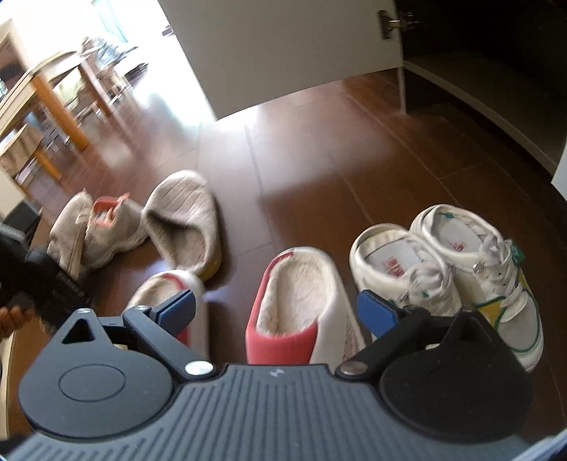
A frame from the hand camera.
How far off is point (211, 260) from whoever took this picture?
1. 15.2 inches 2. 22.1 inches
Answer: 1. 15.2 inches
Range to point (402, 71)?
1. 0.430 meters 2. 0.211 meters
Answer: 1. 0.430 meters
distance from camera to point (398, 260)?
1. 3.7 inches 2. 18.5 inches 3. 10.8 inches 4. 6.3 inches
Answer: 3. 10.8 inches
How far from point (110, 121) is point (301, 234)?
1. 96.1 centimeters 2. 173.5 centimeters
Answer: 2. 173.5 centimeters
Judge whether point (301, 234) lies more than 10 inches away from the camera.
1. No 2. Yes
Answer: 2. Yes
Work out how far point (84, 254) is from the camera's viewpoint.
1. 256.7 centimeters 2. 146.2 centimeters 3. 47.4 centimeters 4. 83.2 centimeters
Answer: 3. 47.4 centimeters
